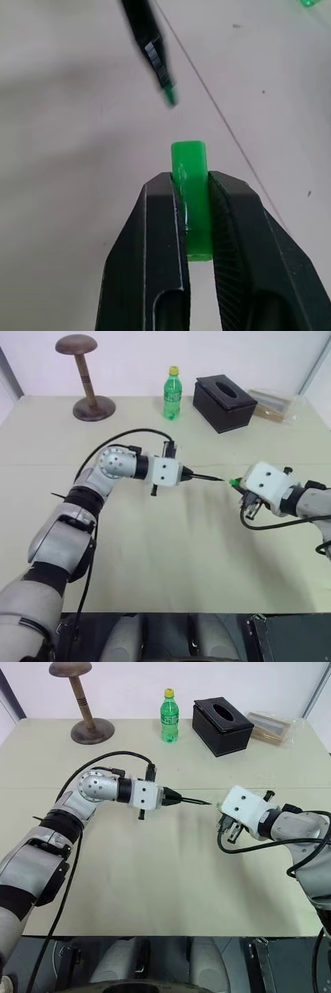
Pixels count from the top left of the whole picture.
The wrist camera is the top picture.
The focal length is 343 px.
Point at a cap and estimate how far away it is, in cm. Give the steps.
Position in the image: (190, 177)
Opposite edges: (187, 140), (199, 260)
Apparent size = √((199 - 187)² + (260 - 140)²) = 121 px
True size ≈ 3.3 cm
Depth = focal length × true size / apparent size = 343 × 3.3 / 121 = 9.4 cm
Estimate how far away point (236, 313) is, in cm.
6.4
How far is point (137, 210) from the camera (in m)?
0.075
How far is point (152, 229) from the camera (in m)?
0.069
